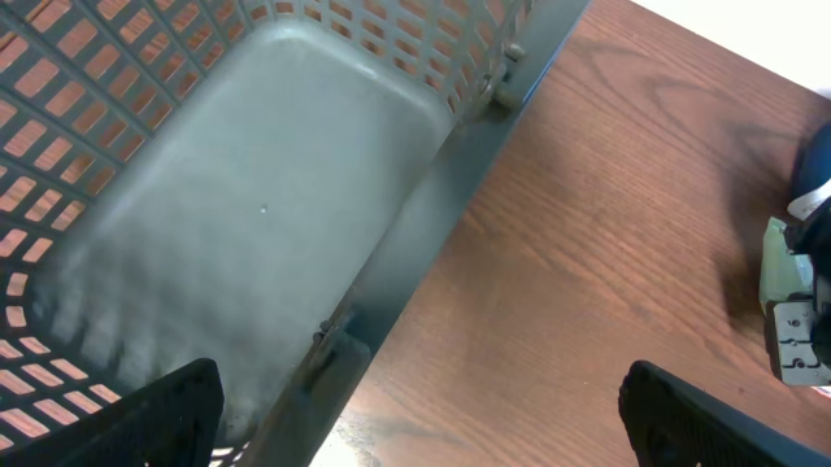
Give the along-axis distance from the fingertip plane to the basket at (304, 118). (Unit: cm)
34.3 cm
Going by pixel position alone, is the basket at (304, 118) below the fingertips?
No
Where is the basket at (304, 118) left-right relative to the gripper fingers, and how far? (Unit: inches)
Left by 4.3 in
